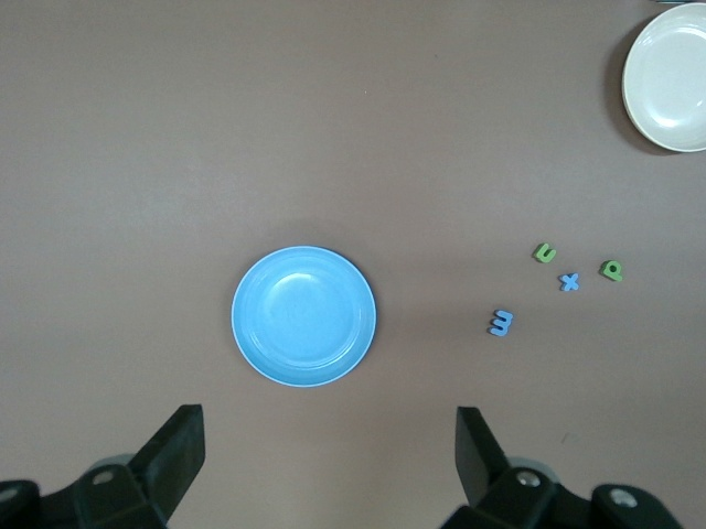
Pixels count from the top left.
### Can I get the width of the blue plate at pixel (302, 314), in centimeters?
about 19.8 cm

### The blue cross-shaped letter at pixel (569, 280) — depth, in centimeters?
about 63.0 cm

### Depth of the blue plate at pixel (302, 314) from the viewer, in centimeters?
about 61.1 cm

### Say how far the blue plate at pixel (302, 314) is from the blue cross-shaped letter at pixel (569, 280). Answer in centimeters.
about 39.6 cm

